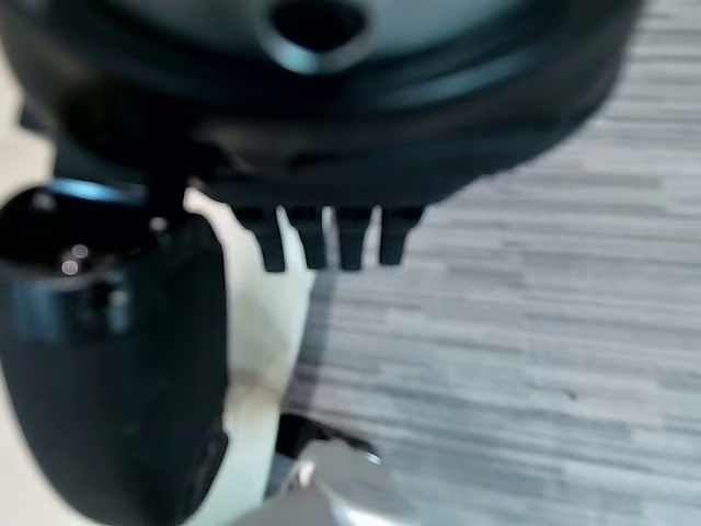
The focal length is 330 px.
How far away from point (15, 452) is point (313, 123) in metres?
0.275

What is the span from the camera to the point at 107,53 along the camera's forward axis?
0.040 metres

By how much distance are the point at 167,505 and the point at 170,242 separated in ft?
0.269

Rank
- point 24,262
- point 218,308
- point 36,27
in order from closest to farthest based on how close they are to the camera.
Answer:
1. point 36,27
2. point 24,262
3. point 218,308

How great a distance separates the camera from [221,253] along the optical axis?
0.296 ft

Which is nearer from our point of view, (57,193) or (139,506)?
(57,193)

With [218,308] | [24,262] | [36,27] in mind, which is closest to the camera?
[36,27]

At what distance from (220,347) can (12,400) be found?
43mm

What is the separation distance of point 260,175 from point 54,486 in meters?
0.093

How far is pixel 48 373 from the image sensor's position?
0.203 feet

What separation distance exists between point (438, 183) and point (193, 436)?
94mm

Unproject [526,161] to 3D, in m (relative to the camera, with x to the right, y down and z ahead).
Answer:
(0.033, -0.021, 0.062)

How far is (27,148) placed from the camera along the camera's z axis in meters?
0.287

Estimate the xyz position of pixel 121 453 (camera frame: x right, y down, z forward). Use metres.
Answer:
(-0.055, 0.043, 0.079)

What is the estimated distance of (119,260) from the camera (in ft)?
0.204

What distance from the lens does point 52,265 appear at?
0.059 meters

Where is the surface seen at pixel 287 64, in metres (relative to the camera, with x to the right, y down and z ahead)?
(-0.008, -0.028, 0.044)

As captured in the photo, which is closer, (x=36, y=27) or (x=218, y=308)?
(x=36, y=27)

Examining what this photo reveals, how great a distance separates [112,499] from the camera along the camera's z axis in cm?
8.6

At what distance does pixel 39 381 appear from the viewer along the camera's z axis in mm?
63

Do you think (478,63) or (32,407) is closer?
(478,63)

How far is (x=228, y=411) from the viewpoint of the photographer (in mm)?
349

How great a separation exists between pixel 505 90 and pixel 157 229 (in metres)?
0.068
